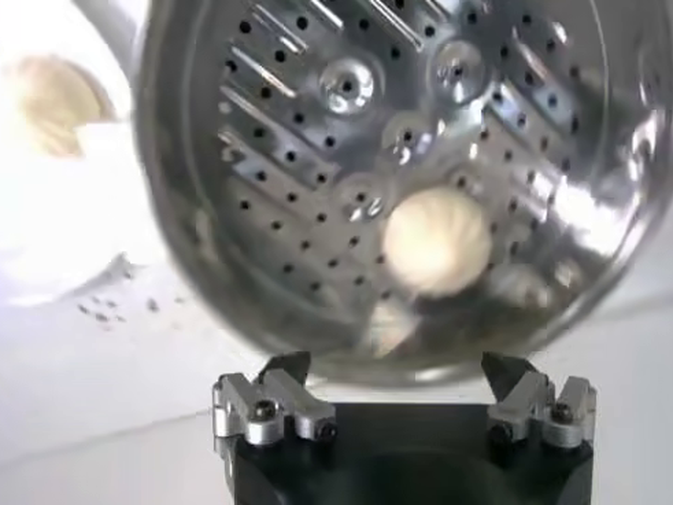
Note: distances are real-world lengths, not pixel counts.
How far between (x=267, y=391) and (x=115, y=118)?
333 mm

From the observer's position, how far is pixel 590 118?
30.0 cm

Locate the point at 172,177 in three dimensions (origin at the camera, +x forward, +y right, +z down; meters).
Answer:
(0.251, -0.088, -0.040)

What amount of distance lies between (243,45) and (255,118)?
1.67 inches

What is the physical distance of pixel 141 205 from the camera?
0.827 ft

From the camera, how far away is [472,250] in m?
0.294

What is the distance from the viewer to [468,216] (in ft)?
0.960

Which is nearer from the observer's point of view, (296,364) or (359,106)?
(296,364)

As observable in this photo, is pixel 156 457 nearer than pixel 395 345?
No

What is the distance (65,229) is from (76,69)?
6.02 inches

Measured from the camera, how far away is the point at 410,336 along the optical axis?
0.330 metres

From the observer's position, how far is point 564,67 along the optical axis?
11.31 inches

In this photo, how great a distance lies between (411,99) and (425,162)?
0.143 ft

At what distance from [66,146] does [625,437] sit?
61.3 cm

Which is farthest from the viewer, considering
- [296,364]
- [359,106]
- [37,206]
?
[37,206]

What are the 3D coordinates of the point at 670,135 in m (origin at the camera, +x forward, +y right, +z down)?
(0.242, 0.193, -0.068)

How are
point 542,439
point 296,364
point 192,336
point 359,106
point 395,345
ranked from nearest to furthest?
point 542,439 → point 296,364 → point 359,106 → point 395,345 → point 192,336

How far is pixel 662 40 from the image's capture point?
0.758ft

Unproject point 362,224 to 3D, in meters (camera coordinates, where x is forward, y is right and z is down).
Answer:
(0.327, 0.020, -0.020)

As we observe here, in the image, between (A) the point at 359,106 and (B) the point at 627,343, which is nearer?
(A) the point at 359,106

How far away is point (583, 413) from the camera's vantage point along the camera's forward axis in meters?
0.144

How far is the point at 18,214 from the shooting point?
450mm

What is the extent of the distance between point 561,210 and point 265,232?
0.219 metres
